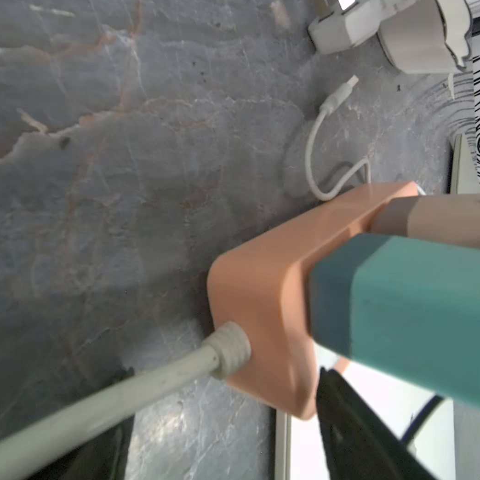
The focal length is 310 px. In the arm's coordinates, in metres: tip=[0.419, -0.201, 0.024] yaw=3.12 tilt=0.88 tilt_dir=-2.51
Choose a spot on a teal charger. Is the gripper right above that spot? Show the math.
Teal charger: at (412, 304)
Going straight down, the gripper lands at: (223, 383)
Offset right in the image: about 0.022 m
Offset up in the image: about 0.027 m
Image right, in the arm's axes = (cos(yaw), sin(yaw)) = (cos(3.12), sin(3.12)) = (-1.000, 0.022)
Image up, in the arm's axes = (-sin(yaw), cos(yaw)) = (-0.022, -1.000)
Move = offset right * image right + offset up * image up = 0.022 * (-1.000, 0.022) + 0.027 * (-0.022, -1.000) = (-0.023, -0.027) m
New position = tip + move = (0.419, -0.201) + (-0.023, -0.027) = (0.396, -0.228) m
Length of the move = sqrt((-0.023)^2 + (-0.027)^2) = 0.035 m
Lined up (within 0.02 m)? 0.035 >= 0.02, so no
